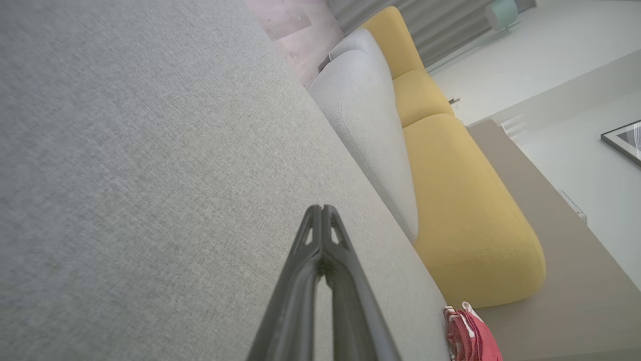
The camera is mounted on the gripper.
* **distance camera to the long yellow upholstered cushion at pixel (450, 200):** 97.3 cm
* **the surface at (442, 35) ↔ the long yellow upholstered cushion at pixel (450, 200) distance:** 323.7 cm
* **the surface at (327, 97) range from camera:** 74.2 cm
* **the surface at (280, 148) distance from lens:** 24.9 cm
